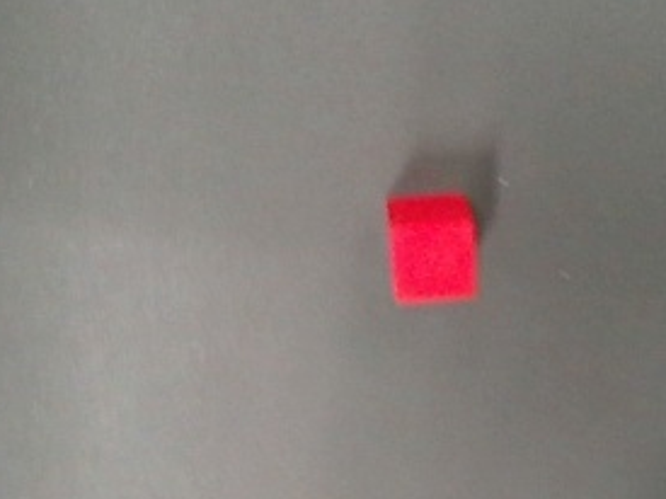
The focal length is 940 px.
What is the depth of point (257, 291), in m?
0.43
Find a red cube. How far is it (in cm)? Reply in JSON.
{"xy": [434, 265], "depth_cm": 39.2}
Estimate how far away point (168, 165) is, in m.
0.40
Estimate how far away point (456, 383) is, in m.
0.46
